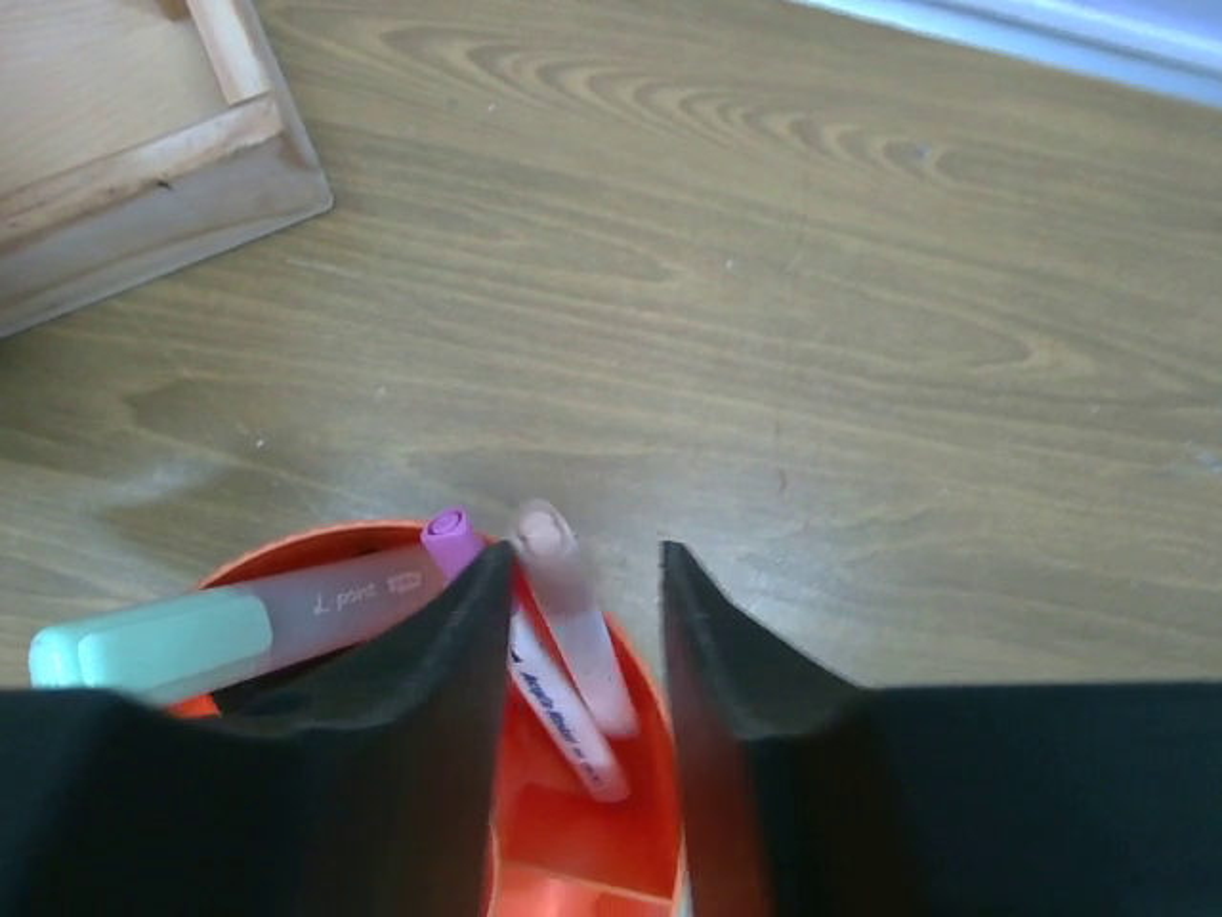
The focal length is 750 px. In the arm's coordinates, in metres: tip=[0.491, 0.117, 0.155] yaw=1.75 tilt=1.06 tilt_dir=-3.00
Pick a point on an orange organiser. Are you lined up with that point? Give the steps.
Orange organiser: pixel (634, 839)
Where the gripper would land if lowered straight down: (585, 561)
Error right in the image ≈ 0.014 m
Error up in the image ≈ -0.071 m
Image right, in the arm's axes = (cos(yaw), sin(yaw)) = (cos(1.75), sin(1.75)) = (-0.178, 0.984)
Image up, in the arm's axes = (-sin(yaw), cos(yaw)) = (-0.984, -0.178)
Move = error right * image right + error up * image up = 0.014 * (-0.178, 0.984) + (-0.071) * (-0.984, -0.178) = (0.067, 0.026) m
Goal = tip + move = (0.491, 0.117) + (0.067, 0.026) = (0.558, 0.143) m
Distance to move = sqrt(0.067^2 + 0.026^2) = 0.072 m
Lined up (within 0.02 m)? 0.072 >= 0.02, so no
